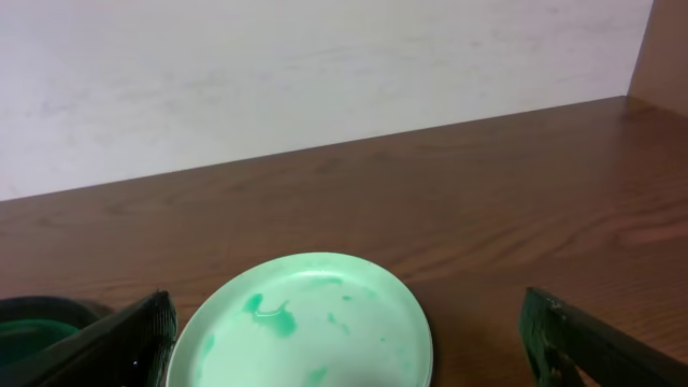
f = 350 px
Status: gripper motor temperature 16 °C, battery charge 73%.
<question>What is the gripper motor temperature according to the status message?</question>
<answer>16 °C</answer>
<question>How far must the end effector move forward until its tips are level with the point @ (x=313, y=324) in mm? No need to be exact.</question>
<answer>About 150 mm</answer>
<question>To aim the TCP right at the point @ (x=313, y=324), is that up or down in the image?</question>
<answer>Down</answer>
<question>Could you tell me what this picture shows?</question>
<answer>A pale green round item with darker green splotches sits between two dark gripper fingers, with a dark-rimmed green object partly visible at the left edge.</answer>
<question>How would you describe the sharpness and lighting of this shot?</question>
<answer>The lighting is soft and fairly dim, and the image looks slightly soft.</answer>
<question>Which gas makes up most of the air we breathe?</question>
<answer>Nitrogen</answer>
<question>Does the point @ (x=313, y=324) appear on the left or right relative to the tool tip?</question>
<answer>Left</answer>
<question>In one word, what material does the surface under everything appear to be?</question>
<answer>Wood</answer>
